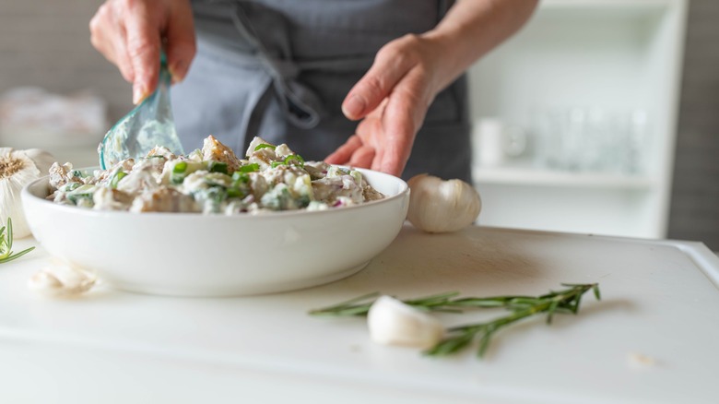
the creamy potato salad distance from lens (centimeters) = 62.2
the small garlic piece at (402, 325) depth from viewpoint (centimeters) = 54.6
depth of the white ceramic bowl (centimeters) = 58.2
